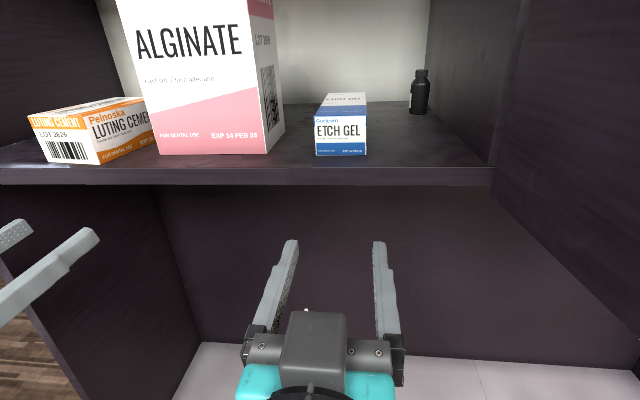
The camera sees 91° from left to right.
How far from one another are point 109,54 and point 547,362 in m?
1.247

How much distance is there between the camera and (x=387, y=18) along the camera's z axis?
507 millimetres

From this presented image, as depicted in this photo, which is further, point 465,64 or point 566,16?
point 465,64

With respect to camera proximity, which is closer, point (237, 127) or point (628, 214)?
point (628, 214)

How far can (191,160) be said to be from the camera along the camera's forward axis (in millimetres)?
321

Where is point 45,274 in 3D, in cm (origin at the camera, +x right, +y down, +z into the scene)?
(-22.4, 6.1, 25.7)

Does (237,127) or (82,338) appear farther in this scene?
(82,338)

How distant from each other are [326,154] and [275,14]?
13.65 inches

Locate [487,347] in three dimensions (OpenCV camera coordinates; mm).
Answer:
(449, 395, 842)

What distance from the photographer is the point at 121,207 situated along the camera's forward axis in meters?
0.634

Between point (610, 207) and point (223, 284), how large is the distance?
0.835 meters

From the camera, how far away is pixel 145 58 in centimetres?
29.6

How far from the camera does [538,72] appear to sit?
0.627 feet

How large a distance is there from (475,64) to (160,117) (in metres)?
0.314

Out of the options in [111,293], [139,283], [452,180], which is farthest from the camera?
[139,283]

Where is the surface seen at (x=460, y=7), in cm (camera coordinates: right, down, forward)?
(15.3, -21.0, 34.3)

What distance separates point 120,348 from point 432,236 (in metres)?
0.694

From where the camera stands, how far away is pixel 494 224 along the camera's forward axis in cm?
67.6

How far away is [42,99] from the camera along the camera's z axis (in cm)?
45.5

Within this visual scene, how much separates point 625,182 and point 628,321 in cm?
6.1

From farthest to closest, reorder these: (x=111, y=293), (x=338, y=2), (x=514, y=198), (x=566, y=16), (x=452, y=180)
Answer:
(x=111, y=293) > (x=338, y=2) > (x=452, y=180) > (x=514, y=198) > (x=566, y=16)

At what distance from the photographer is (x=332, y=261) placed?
77.0 centimetres

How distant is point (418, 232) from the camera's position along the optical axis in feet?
2.316
